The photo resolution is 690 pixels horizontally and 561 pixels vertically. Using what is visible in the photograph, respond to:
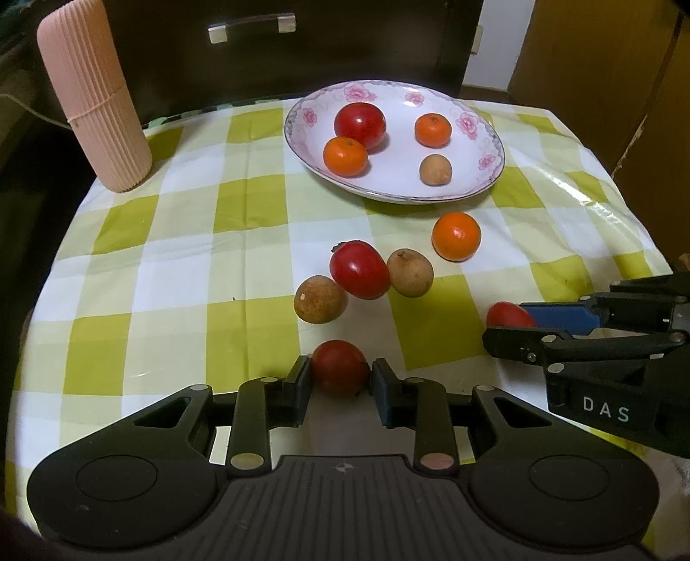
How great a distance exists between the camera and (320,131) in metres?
0.26

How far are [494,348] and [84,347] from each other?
0.855 feet

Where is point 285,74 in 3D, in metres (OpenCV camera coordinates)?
(-0.068, -0.257, 0.316)

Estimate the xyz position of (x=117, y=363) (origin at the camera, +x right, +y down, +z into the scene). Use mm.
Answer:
(-141, 45, 163)

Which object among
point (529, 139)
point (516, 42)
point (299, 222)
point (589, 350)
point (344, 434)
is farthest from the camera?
point (516, 42)

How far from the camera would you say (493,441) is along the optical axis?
68 millimetres

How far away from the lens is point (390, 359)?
17.9 centimetres

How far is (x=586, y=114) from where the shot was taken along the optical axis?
1.710 feet

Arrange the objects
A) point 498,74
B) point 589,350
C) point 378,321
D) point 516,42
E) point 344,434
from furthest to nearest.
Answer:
point 498,74 > point 516,42 > point 378,321 > point 344,434 > point 589,350

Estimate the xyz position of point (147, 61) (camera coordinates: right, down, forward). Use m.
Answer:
(-0.219, -0.257, 0.241)

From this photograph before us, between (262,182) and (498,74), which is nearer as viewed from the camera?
(262,182)

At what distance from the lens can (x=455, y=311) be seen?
0.20m

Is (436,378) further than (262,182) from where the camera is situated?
No

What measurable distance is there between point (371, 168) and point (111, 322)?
22.7 cm

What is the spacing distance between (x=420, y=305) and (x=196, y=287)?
144mm

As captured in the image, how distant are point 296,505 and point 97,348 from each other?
0.636 ft

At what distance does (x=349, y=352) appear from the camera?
147 millimetres

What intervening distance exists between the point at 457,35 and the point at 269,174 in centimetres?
31.0

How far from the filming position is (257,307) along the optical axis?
0.625ft

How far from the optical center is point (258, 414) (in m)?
0.08

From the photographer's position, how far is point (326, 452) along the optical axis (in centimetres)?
15.0

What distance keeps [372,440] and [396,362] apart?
0.151ft

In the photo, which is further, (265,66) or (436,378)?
(265,66)
